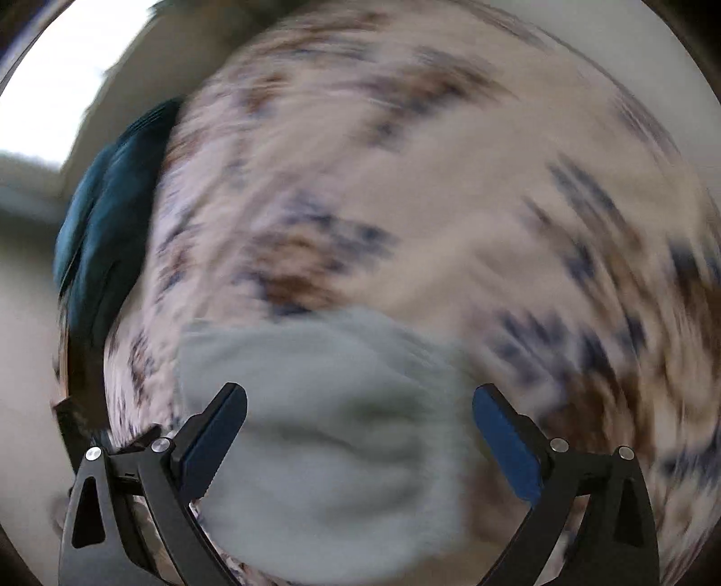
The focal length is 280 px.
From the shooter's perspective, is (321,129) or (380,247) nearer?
(380,247)

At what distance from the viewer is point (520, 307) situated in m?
0.21

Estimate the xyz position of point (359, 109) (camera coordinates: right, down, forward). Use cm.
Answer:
(0.1, -27.6, 32.8)

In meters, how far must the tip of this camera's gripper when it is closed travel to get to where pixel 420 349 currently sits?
0.13

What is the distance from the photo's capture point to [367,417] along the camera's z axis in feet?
0.81

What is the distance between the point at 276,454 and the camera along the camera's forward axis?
0.912ft

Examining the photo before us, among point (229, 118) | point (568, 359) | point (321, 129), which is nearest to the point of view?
point (568, 359)

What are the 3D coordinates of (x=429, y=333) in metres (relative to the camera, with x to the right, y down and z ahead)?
(0.063, 0.025, 0.248)

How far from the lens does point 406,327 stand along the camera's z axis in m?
0.26

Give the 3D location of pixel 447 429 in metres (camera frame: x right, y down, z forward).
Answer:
(0.077, 0.107, 0.219)

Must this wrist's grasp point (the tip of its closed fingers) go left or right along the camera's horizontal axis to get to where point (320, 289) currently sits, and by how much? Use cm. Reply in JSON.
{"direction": "left", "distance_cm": 4.3}

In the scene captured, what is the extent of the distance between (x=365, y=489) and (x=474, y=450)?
112 millimetres

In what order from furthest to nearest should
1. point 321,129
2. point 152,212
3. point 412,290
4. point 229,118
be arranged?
point 152,212, point 229,118, point 321,129, point 412,290

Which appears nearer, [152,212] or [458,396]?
[458,396]

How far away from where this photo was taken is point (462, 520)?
0.631ft

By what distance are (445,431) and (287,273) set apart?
0.806 feet

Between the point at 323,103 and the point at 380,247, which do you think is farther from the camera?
the point at 323,103

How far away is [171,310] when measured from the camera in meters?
0.47

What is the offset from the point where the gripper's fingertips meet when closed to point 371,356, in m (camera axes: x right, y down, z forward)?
(0.011, 0.010, 0.126)

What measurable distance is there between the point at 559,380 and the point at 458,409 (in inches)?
3.67

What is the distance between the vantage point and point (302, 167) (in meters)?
0.35

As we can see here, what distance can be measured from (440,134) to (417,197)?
91 mm

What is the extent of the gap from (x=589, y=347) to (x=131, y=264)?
0.97 meters

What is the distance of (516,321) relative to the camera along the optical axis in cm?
21.4

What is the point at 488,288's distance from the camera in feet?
0.75

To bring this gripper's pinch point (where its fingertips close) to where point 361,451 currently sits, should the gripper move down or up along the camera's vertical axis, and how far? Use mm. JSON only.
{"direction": "down", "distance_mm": 104}

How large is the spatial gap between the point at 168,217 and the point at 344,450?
2.141ft
